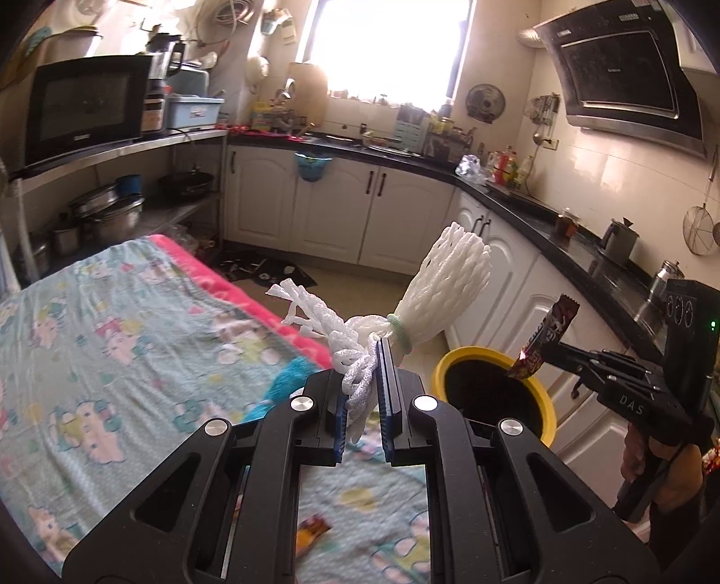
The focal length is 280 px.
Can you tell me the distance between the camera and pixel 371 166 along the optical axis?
131.5 centimetres

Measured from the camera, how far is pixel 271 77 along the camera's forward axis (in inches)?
55.90

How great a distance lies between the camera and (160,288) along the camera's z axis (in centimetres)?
40.3

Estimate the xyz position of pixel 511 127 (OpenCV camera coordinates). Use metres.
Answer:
(1.120, -1.201, 1.557)

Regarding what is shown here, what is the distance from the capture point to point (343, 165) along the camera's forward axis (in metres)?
1.313

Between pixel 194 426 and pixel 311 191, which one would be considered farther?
pixel 311 191

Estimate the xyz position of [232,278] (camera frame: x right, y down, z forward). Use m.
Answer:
(-0.698, -0.071, 1.413)

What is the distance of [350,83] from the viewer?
5.084 feet

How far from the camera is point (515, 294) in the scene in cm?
74.4

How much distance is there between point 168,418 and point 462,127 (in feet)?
6.891

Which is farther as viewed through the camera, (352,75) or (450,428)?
(352,75)

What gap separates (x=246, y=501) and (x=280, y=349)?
0.343 m

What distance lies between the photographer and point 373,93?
1.582 metres

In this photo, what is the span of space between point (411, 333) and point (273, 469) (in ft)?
0.340

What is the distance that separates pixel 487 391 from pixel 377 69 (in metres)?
2.039

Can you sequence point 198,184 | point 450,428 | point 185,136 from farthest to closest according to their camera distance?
1. point 198,184
2. point 185,136
3. point 450,428

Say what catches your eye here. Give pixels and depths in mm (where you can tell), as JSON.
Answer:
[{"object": "dark snack wrapper", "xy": [546, 335], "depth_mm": 187}, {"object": "white foam net", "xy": [423, 295]}, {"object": "yellow bin", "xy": [546, 409], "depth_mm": 419}]

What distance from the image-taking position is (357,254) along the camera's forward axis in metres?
1.604
